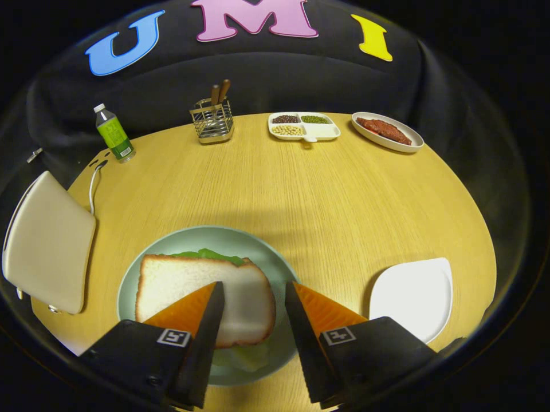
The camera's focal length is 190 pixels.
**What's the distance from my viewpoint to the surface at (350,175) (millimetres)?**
290

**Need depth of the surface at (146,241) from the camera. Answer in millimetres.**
220

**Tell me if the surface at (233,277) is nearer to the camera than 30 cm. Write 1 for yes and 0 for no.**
1

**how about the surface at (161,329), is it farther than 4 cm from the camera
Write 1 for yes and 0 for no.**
1

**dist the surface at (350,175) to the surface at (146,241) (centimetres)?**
33.7

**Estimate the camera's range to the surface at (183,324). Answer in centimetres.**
7.5

